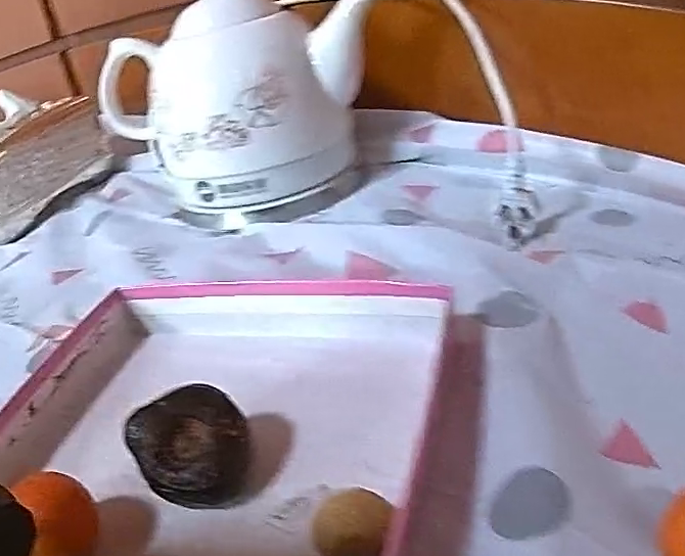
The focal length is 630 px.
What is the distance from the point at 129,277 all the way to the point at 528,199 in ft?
0.871

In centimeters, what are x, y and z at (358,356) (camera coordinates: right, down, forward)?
(0.7, 3.7, 29.6)

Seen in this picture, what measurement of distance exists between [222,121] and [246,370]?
0.204 metres

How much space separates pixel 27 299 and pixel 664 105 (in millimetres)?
497

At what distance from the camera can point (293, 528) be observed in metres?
0.211

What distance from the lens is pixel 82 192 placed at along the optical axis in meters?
0.637

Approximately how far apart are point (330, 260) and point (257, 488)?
0.580 feet

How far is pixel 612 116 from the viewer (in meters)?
0.450

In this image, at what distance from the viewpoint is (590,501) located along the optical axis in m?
0.205

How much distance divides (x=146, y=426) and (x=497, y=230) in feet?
0.865

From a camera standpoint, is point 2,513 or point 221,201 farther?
point 221,201

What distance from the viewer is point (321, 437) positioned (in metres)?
0.253

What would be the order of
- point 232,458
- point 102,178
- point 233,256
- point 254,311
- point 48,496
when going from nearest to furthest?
point 48,496 → point 232,458 → point 254,311 → point 233,256 → point 102,178

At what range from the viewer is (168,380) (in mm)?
304

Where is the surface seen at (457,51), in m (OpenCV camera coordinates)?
(0.097, -0.193, 0.498)

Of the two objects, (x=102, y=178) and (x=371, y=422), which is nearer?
(x=371, y=422)

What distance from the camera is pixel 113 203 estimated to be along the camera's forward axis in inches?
22.45

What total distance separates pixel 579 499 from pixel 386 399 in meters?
0.096

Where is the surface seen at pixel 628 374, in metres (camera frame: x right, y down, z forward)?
(0.135, 0.038, 0.273)

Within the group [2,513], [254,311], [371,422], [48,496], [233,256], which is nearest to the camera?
[2,513]

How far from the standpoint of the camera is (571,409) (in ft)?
0.824

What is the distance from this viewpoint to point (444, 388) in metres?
0.269

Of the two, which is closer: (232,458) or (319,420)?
(232,458)
